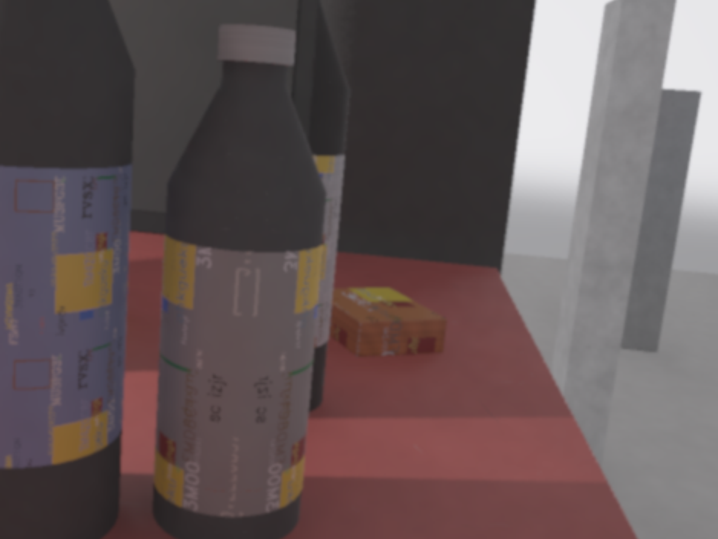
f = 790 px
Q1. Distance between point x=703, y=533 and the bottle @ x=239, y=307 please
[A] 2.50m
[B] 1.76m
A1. [B] 1.76m

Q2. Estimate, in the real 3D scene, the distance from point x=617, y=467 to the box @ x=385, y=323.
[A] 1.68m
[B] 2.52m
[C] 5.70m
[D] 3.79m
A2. [A] 1.68m

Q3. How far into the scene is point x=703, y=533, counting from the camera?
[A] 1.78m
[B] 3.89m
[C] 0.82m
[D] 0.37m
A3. [A] 1.78m

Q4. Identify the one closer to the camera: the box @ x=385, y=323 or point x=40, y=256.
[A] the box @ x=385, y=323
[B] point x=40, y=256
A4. [B] point x=40, y=256

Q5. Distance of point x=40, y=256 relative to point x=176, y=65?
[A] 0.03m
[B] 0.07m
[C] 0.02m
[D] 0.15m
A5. [D] 0.15m

